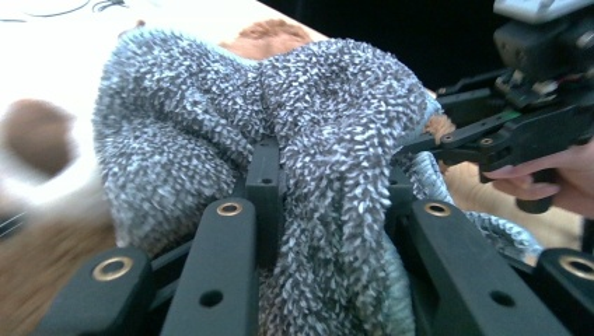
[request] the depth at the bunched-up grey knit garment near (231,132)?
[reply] It's roughly 9.7 cm from the lens.
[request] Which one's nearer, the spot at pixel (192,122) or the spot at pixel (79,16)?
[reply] The spot at pixel (192,122), I think.
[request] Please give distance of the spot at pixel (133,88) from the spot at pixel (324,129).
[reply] It comes to 6.0 cm.
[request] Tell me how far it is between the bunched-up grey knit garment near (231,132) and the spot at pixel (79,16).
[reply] Best guess: 43.1 cm.
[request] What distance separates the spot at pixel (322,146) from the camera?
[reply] The spot at pixel (322,146) sits about 8.2 cm away.
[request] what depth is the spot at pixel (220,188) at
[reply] Roughly 9.1 cm.
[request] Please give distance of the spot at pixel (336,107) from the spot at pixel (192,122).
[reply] approx 4.5 cm
